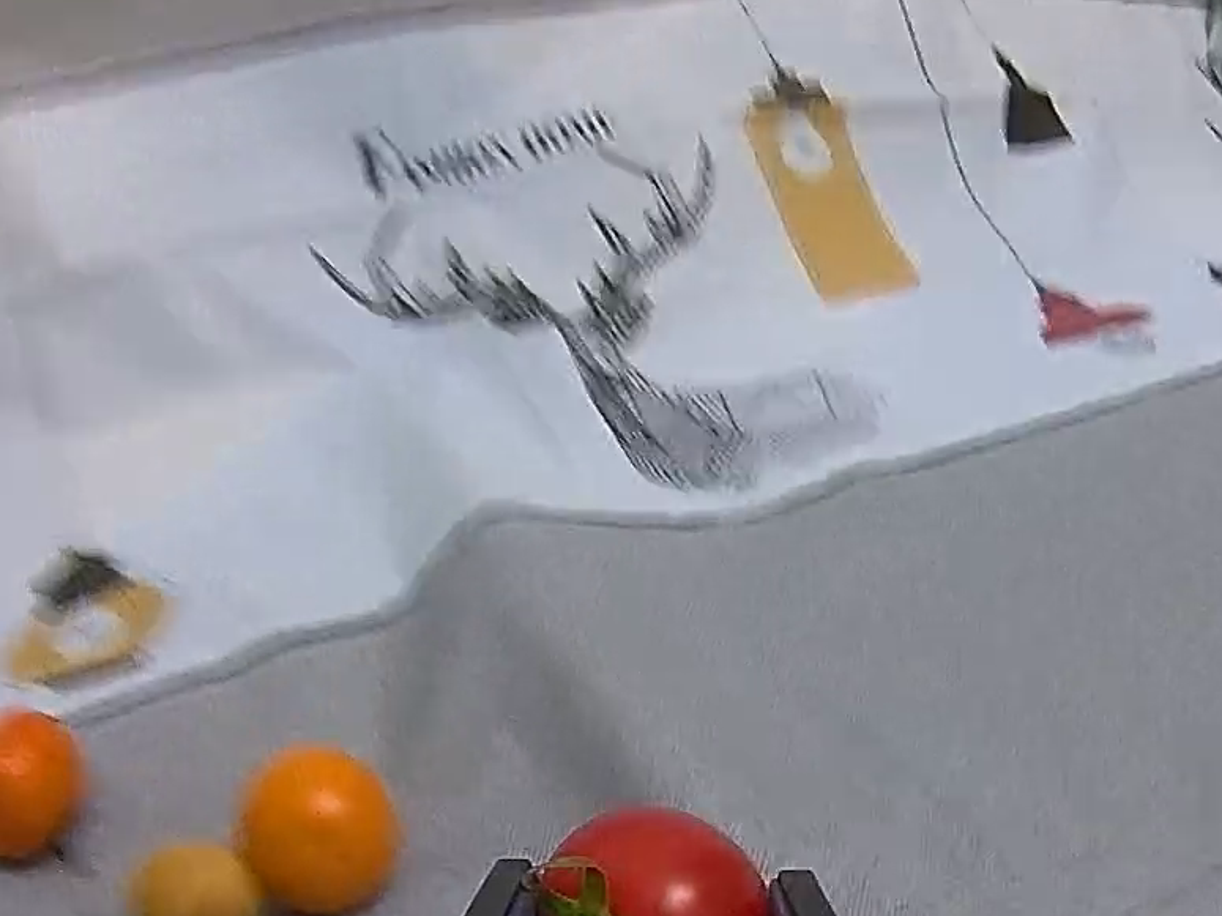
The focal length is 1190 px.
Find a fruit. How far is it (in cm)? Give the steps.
Pixel: (314, 831)
Endpoints: (259, 771), (377, 889)
Span in pixels = sqrt((377 - 259)^2 + (889 - 771)^2) = 167 px
Physical span ≈ 3.8 cm
Distance = focal length * physical span / span in pixels = 1190 * 3.8 / 167 = 27.1 cm
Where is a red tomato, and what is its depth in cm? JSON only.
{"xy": [655, 910], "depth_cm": 13.1}
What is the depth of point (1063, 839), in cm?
25.9
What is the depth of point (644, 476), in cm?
42.2
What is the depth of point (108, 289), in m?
0.448
